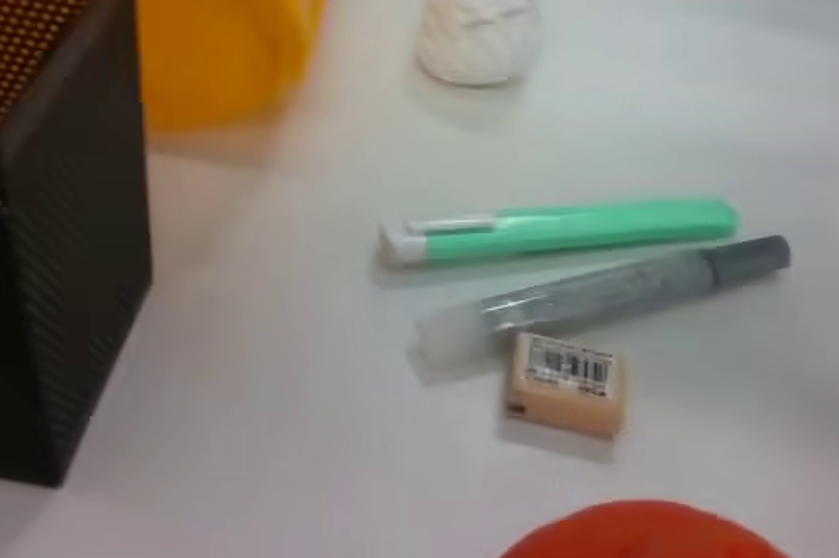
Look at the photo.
Depth estimate for the art knife at pixel (563, 230), please.

~314 millimetres

In the real world, how wide is the art knife at pixel (563, 230)?

~14 millimetres

How big is the art knife at pixel (563, 230) along its longest side?

~122 millimetres

What's the camera depth reading for the paper ball at pixel (479, 30)?

~420 millimetres

What's the range from the camera to the pen holder at pixel (22, 199)?

~187 millimetres

